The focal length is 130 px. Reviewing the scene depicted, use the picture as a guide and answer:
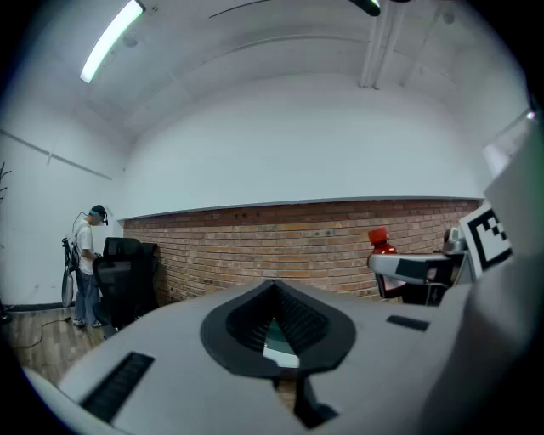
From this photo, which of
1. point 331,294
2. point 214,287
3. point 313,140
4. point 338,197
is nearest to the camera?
point 331,294

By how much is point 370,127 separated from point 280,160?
855 millimetres

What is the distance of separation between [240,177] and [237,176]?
0.036 meters

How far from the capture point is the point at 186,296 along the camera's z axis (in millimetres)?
1057

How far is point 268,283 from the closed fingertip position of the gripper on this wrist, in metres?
0.014

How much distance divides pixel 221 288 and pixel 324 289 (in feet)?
2.770

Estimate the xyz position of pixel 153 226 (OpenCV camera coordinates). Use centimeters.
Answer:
(-151.8, 11.4, 130.1)

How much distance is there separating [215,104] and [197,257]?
5.899 ft

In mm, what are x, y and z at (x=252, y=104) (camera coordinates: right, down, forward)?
(-195, -1164, 1065)

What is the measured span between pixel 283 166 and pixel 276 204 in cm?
28.5

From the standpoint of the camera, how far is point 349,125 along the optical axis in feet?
2.733

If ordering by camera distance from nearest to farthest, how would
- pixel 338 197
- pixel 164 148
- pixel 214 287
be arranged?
1. pixel 338 197
2. pixel 214 287
3. pixel 164 148

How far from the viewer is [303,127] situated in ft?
2.983

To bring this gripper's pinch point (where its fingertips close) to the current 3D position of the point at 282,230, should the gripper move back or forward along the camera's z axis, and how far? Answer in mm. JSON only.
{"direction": "forward", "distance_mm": 857}

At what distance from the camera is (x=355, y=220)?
86.9 centimetres

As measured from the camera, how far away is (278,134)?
94.3 centimetres

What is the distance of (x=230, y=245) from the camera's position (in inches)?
40.78

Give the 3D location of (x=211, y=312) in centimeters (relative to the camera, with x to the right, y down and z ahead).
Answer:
(-3.3, 5.2, 5.7)

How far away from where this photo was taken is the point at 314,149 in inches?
33.95

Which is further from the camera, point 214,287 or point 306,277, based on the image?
point 214,287

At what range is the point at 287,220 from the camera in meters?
0.971

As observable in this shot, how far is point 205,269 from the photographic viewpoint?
1051 millimetres

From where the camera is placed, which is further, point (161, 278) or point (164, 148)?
point (164, 148)

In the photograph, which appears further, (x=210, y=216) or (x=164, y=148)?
(x=164, y=148)

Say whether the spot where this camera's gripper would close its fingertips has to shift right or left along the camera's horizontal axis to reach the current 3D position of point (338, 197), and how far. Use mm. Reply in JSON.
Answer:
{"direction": "right", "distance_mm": 434}

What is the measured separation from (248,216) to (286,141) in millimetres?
673

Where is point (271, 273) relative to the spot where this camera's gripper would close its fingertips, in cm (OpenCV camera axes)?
(-1.0, 37.9, 82.1)
